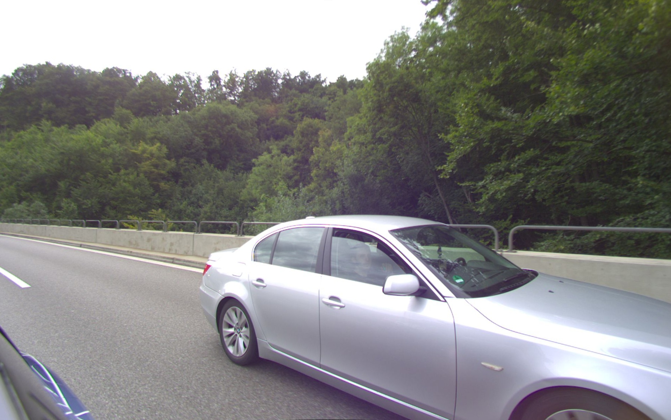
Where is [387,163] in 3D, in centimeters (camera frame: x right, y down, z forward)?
(309, -239, 1908)

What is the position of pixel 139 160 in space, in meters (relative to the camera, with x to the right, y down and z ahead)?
(-33.49, -8.31, 61.11)

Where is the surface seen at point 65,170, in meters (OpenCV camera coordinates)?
(-40.37, -5.69, 53.06)

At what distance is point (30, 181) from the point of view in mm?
51702

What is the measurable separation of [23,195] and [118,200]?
11.5 meters

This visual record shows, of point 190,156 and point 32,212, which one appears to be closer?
point 32,212

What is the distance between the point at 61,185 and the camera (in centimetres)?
5046

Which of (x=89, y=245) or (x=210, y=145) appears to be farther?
(x=210, y=145)

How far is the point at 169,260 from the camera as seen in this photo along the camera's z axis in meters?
11.0

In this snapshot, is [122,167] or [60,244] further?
[122,167]

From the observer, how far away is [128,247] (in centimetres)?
1483

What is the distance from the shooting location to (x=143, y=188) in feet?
182

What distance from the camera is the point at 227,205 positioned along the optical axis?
53249 millimetres

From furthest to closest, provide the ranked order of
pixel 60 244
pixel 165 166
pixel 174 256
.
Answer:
1. pixel 165 166
2. pixel 60 244
3. pixel 174 256

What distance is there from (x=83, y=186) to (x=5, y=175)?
44.1 feet

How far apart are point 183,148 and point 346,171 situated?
6220cm

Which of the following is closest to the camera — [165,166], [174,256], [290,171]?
[174,256]

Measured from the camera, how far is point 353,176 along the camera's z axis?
1935 centimetres

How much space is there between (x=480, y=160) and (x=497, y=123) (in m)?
17.8

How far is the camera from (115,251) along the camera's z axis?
14001 mm

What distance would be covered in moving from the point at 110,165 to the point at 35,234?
35.5m

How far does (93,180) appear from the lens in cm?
5476

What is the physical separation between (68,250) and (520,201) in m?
21.1
